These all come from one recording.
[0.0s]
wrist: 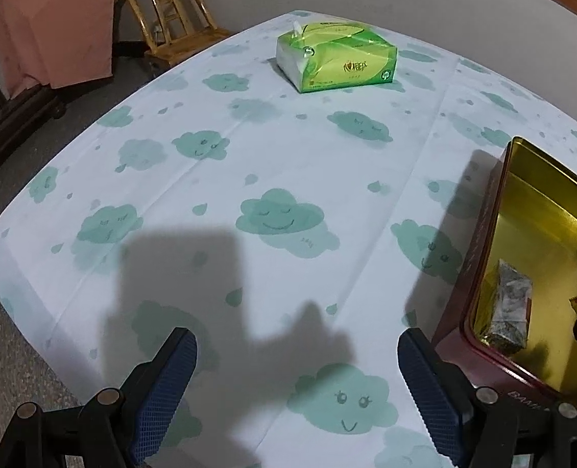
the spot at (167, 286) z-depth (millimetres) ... 214
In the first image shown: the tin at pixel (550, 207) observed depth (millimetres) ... 254
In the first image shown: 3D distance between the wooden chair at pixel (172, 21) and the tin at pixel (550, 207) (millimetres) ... 1788
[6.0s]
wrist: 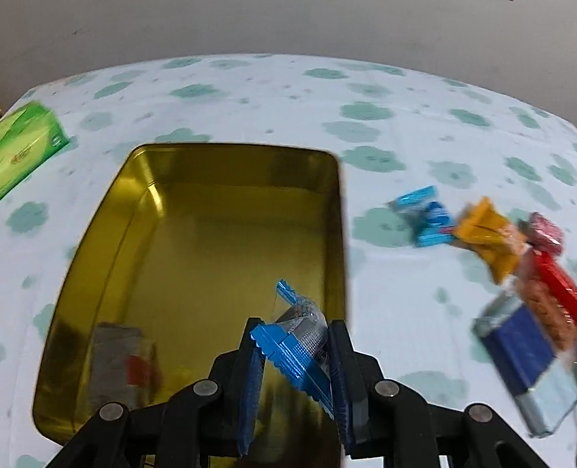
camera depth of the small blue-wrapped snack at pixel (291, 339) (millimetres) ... 104
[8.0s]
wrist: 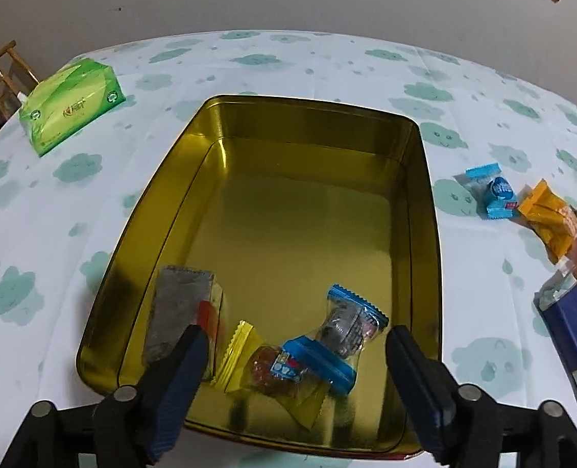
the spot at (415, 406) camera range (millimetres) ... 76
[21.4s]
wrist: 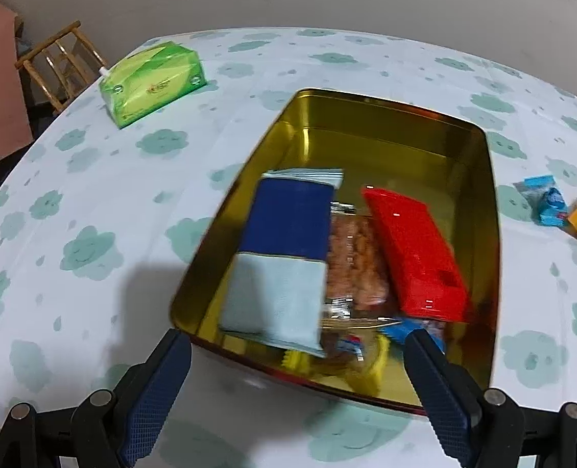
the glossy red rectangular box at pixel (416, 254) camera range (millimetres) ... 178
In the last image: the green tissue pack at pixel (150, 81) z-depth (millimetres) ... 340
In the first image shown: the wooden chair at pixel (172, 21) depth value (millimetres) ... 1321
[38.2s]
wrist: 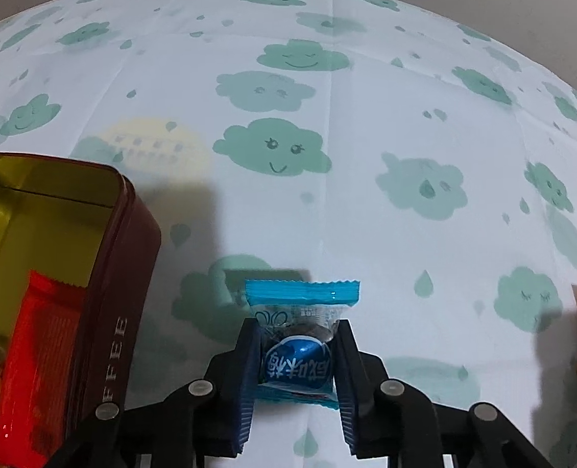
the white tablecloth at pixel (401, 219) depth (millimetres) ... 171
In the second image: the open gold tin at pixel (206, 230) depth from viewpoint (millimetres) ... 254
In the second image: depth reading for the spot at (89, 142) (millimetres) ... 328
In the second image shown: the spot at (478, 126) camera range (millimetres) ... 392
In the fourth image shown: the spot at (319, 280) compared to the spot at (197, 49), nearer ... spot at (319, 280)
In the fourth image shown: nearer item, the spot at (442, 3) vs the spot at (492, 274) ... spot at (492, 274)
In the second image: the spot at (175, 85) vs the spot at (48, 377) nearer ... spot at (48, 377)
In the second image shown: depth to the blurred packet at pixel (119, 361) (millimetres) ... 158
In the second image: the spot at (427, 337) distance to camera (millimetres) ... 205
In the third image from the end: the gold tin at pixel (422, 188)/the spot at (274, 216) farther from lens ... spot at (274, 216)
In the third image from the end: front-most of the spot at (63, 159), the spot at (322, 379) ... spot at (322, 379)
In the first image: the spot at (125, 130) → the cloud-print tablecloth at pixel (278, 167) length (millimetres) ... 200
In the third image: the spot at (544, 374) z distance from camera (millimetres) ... 155
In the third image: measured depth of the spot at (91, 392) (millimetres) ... 155
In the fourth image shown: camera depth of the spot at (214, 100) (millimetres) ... 365
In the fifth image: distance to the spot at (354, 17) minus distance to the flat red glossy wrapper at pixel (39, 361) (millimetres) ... 156
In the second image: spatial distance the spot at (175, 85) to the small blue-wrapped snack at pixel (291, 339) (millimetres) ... 436
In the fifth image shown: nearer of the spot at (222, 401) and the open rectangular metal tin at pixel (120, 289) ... spot at (222, 401)
